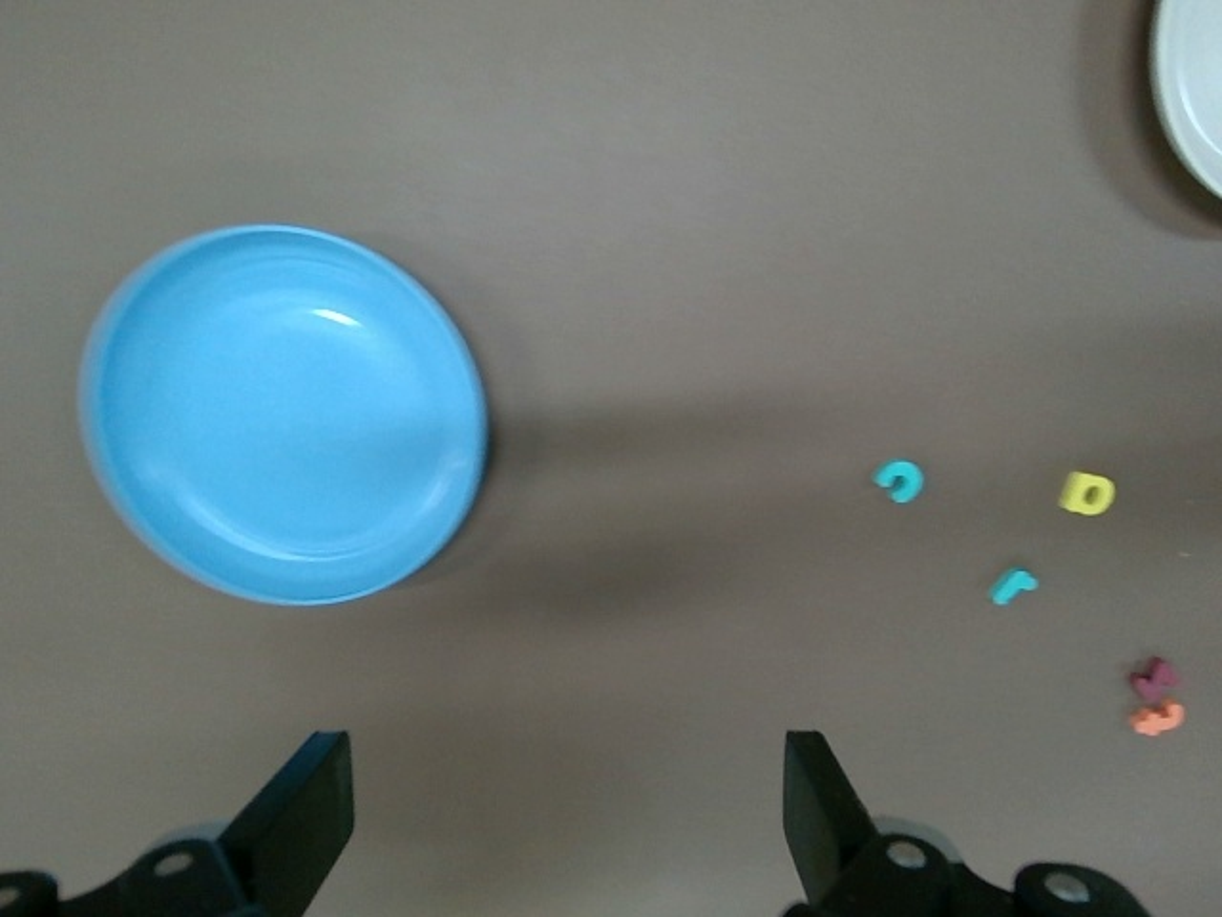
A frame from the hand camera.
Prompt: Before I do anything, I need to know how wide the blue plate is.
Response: about 20.0 cm

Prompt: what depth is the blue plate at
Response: about 39.3 cm

